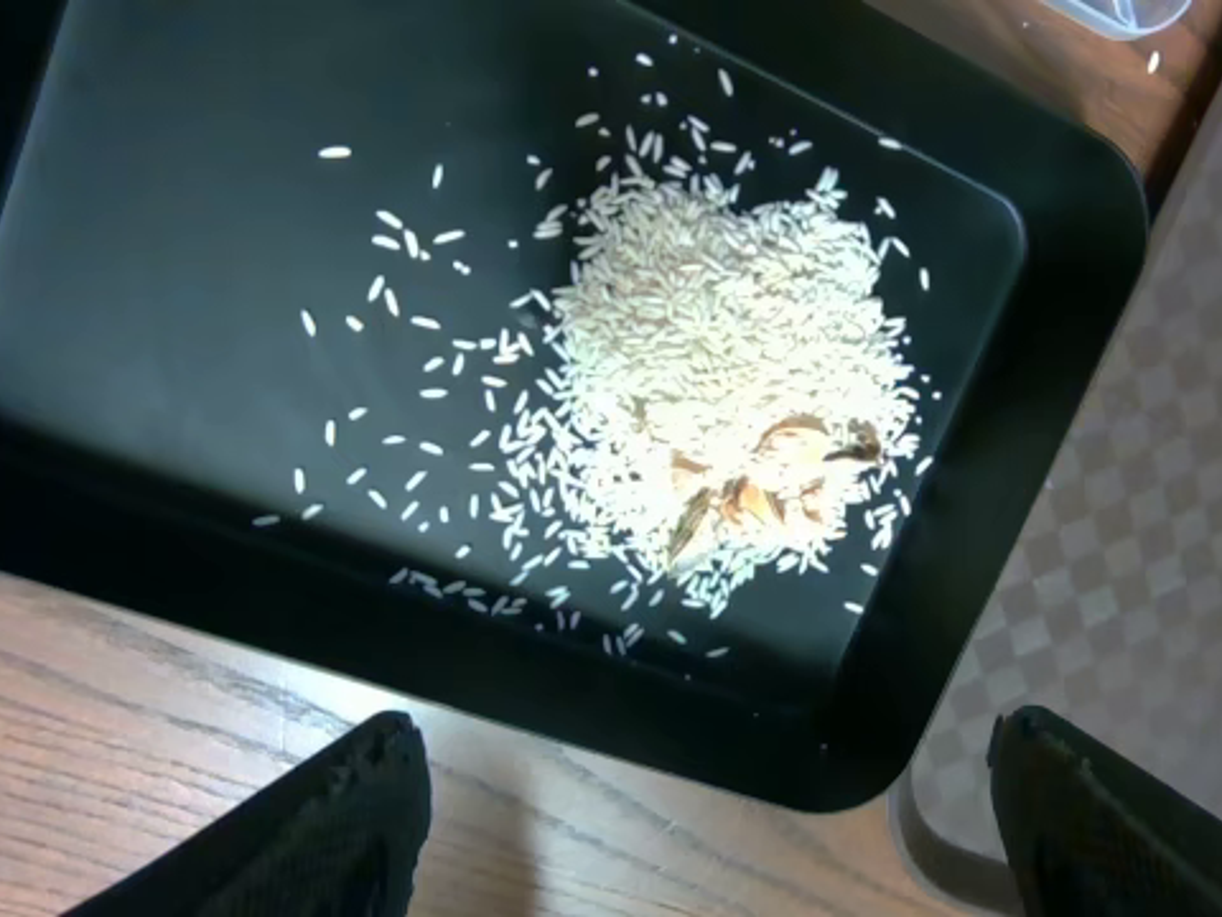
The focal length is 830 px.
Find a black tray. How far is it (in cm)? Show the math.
Pixel: (105, 505)
Endpoints: (21, 164), (1042, 473)
Span in pixels = sqrt((1042 - 21)^2 + (473 - 164)^2) = 1067 px
Physical span ≈ 26.5 cm
Distance = focal length * physical span / span in pixels = 830 * 26.5 / 1067 = 20.6 cm
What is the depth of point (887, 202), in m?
0.230
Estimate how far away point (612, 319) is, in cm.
22.2
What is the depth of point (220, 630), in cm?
18.2
